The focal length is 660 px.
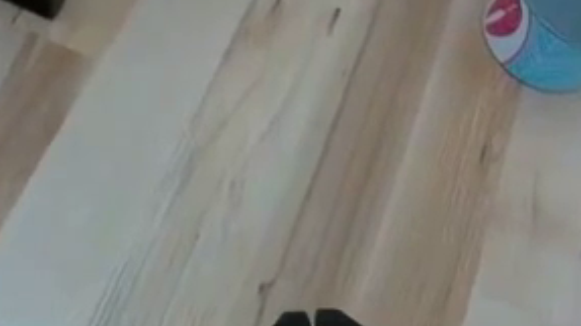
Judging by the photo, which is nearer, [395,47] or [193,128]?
[193,128]

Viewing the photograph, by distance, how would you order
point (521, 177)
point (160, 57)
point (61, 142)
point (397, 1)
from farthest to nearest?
1. point (397, 1)
2. point (521, 177)
3. point (160, 57)
4. point (61, 142)

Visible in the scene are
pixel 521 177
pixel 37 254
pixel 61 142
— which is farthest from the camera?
pixel 521 177

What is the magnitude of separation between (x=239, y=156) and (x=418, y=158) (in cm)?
7.8

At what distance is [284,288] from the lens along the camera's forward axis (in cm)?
24.6

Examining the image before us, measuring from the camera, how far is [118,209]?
0.243 meters

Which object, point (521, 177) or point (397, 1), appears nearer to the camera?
point (521, 177)

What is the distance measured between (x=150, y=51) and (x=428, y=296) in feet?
0.496

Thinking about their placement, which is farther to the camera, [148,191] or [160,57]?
[160,57]

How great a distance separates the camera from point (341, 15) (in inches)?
12.22

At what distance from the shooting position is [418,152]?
0.288 meters

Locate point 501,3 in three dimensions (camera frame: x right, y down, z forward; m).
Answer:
(0.096, -0.073, 0.316)

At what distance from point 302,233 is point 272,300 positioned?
0.030 meters

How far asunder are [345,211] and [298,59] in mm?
72

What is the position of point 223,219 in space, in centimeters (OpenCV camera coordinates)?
(-2.6, 2.2, 25.2)

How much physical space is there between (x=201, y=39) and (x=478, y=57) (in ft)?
0.431

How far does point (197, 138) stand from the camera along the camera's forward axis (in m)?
0.264

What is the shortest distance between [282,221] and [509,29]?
0.467ft

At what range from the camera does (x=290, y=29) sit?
300 mm

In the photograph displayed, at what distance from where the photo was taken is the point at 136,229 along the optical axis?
0.792 ft

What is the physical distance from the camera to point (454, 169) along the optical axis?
0.289 metres

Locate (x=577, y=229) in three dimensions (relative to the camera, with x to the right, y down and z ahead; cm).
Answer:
(12.5, 3.0, 29.2)

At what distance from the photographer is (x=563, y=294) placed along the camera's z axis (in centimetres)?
27.6
